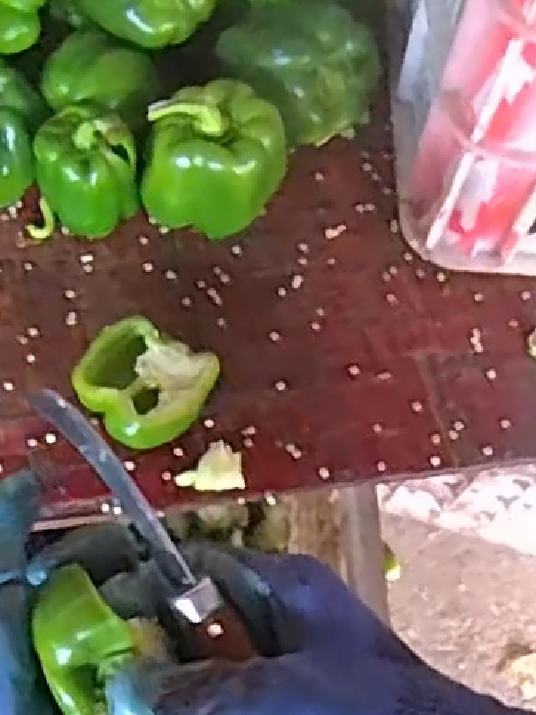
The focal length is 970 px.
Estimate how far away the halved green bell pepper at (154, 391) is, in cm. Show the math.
Edges: (83, 354), (199, 416)
Actual size: about 7.3 cm
Size in the image = sqrt((199 - 83)^2 + (416 - 354)^2) = 132 px
Depth = focal length * actual size / size in the image = 970 * 7.3 / 132 = 53.6 cm
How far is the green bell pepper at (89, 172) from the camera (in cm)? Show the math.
Edges: (82, 104), (82, 238)
Actual size: about 7.9 cm
Size in the image = 238 - 104 = 134 px
Depth = focal length * actual size / size in the image = 970 * 7.9 / 134 = 57.2 cm
